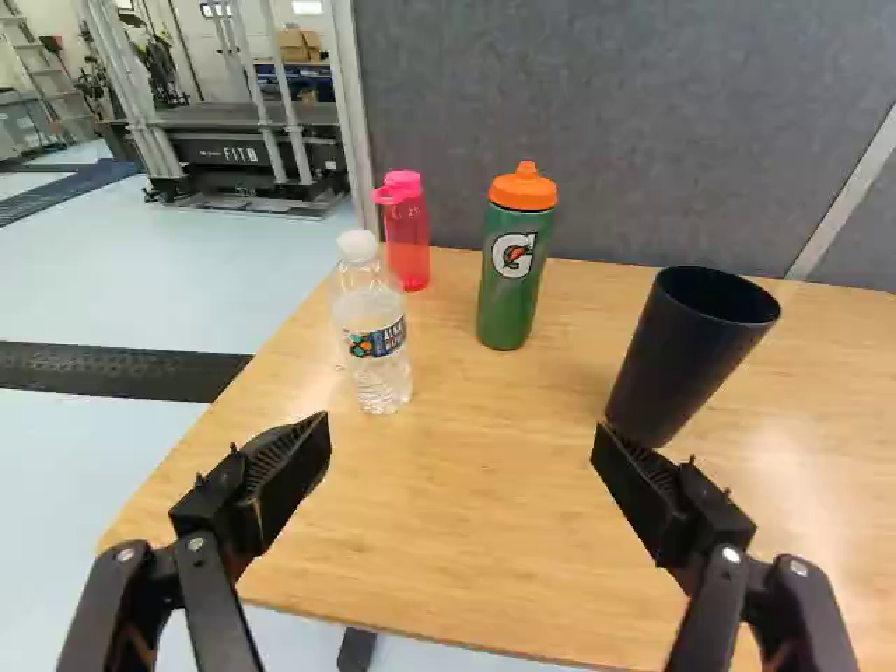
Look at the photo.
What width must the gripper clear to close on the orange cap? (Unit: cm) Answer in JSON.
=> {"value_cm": 6.5}
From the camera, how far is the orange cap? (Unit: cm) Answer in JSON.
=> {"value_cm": 32.3}
